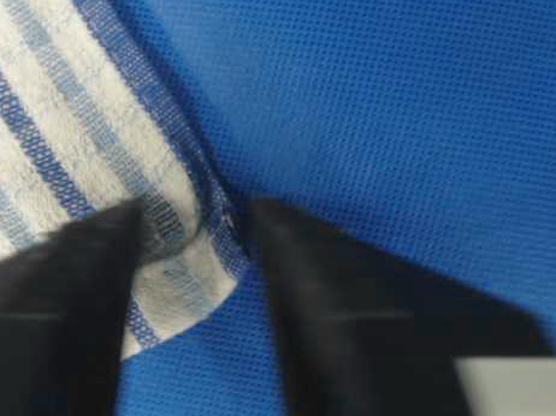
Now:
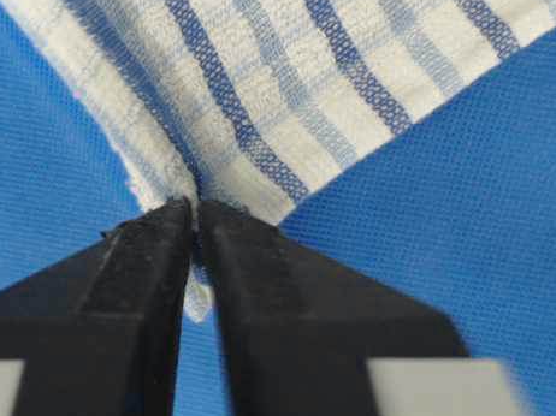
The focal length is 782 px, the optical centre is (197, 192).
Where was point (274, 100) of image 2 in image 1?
out of view
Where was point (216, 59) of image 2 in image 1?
out of view
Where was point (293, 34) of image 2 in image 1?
out of view
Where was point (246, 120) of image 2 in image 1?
out of view
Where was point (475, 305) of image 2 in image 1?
out of view
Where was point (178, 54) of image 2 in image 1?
out of view
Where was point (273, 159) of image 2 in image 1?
out of view
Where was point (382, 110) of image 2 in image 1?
out of view
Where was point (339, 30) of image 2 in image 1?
out of view
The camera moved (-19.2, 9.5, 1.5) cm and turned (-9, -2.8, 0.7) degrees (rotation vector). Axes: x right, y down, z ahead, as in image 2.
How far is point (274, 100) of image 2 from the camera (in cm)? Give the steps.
In image 1: out of view, so can't triangulate
Estimated depth: about 18.1 cm
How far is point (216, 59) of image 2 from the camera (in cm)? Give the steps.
In image 1: out of view, so can't triangulate
Estimated depth: about 18.0 cm
